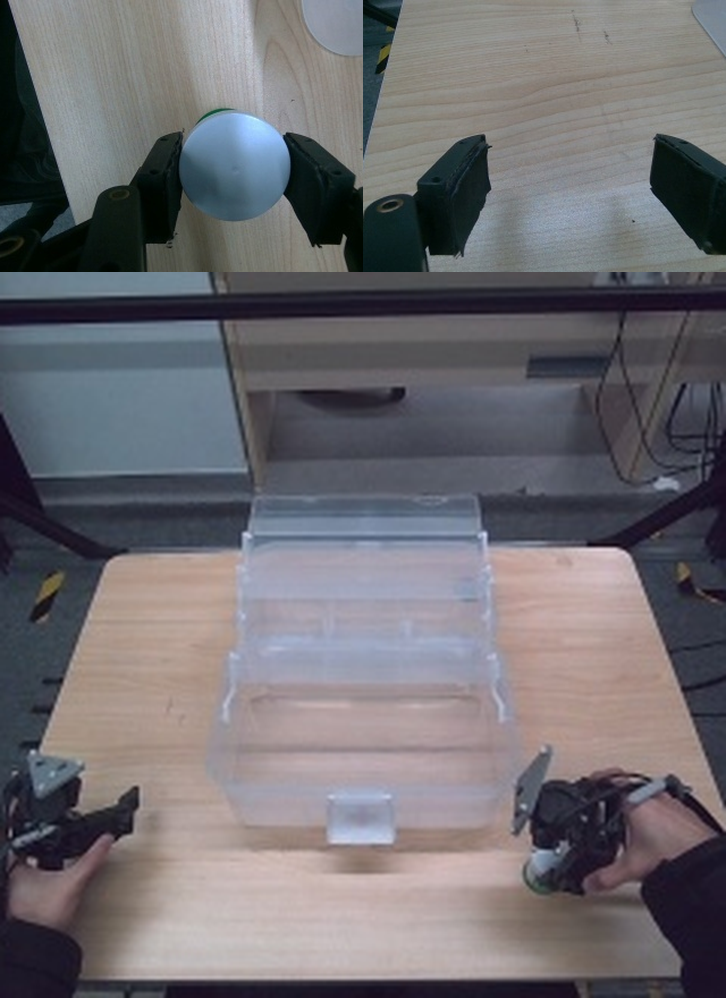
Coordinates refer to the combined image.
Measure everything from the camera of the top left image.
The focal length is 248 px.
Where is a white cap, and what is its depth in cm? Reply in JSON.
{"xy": [232, 170], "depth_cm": 8.4}
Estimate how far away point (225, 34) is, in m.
0.132
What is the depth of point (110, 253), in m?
0.049
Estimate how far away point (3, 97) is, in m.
0.204
